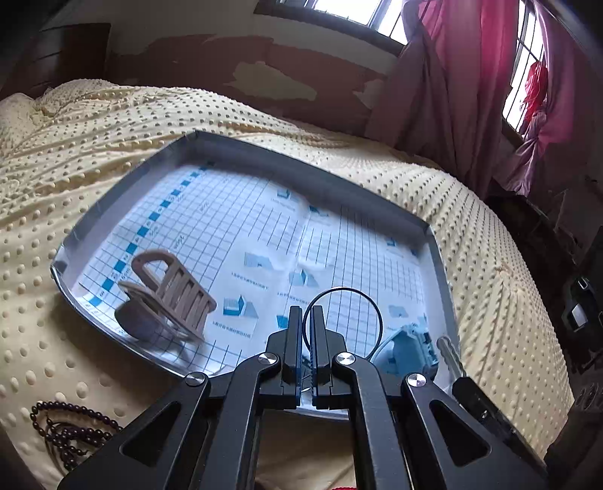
Q1. Determine the distance from the spot at 202,294 to the lined metal tray @ 241,149.
A) 408 mm
B) 205 mm
A1. B

Q2. Determine the distance from the spot at 358,399 to the spot at 291,161.
A) 687 mm
B) 265 mm
C) 427 mm
A2. B

Q3. Determine the distance from the spot at 150,310 to the spot at 436,157.
A) 3802 mm
B) 2059 mm
C) 1115 mm
A3. C

Q4. Determine the distance from the spot at 147,401 to the spot at 366,389.
A) 273 mm
B) 127 mm
C) 60 mm
A4. B

Q5. Quick one: depth of the spot at 436,157?
A) 851 mm
B) 398 mm
A5. A

Q6. If I'm looking through this camera, how far away is the lined metal tray @ 241,149?
A) 57 mm
B) 563 mm
C) 262 mm
D) 122 mm
A6. C

Q7. Need depth of the spot at 150,310 from the camera.
A) 250 mm
B) 548 mm
C) 114 mm
A7. C

Q8. which is nearer, the spot at 358,399 or the spot at 202,294
A) the spot at 358,399
B) the spot at 202,294
A8. A

